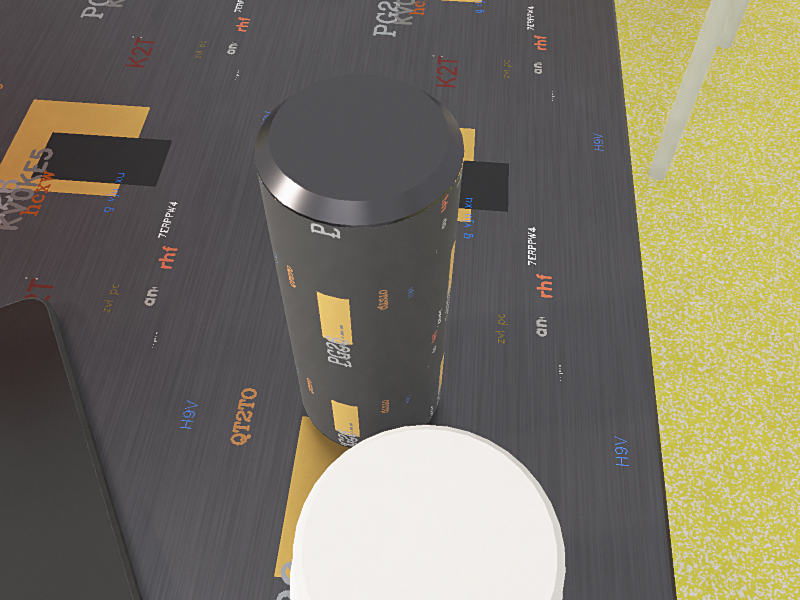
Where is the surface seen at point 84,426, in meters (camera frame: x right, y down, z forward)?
(-0.115, 0.046, 0.293)

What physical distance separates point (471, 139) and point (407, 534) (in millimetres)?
258

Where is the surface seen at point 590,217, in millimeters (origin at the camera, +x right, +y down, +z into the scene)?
(86, -37, 362)

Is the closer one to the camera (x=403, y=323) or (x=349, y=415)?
(x=403, y=323)

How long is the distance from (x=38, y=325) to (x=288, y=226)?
0.167m

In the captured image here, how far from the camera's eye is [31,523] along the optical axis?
0.891 ft

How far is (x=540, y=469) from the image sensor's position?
0.293 metres

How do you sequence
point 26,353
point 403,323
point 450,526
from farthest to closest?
1. point 26,353
2. point 403,323
3. point 450,526

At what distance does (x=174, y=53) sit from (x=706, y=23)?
858 millimetres

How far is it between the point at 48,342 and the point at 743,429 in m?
0.945

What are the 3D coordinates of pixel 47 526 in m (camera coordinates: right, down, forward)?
(-0.119, 0.076, 0.271)

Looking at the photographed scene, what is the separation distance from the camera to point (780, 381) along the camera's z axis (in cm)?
108.4

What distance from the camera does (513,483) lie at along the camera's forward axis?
0.174 meters

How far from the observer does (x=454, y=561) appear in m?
0.164

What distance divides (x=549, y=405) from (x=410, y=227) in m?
0.138

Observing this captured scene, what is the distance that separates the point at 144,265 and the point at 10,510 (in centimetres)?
11.4

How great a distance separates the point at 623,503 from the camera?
11.24 inches

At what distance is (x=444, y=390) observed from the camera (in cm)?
31.1

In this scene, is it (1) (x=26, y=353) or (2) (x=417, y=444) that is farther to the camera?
(1) (x=26, y=353)

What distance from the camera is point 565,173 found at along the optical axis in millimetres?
377

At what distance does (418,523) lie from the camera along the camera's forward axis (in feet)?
0.554

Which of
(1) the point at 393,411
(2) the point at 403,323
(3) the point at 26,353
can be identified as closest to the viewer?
(2) the point at 403,323
